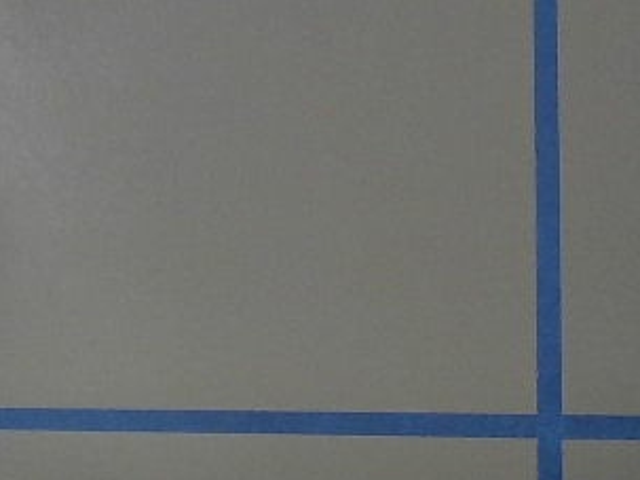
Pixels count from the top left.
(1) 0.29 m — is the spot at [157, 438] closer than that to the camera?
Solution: No
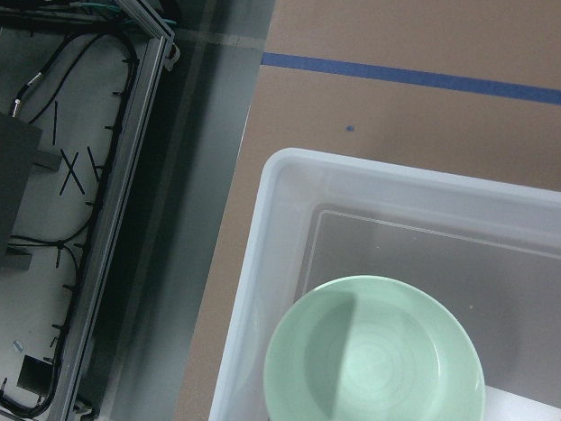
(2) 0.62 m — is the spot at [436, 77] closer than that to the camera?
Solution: Yes
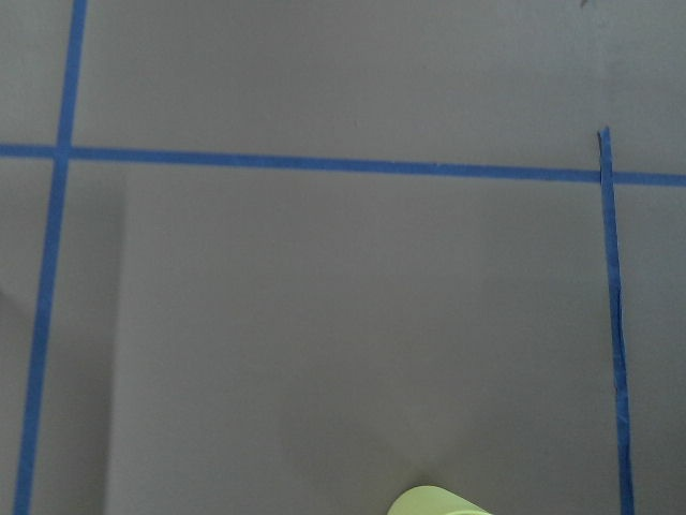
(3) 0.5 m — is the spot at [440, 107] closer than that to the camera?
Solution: Yes
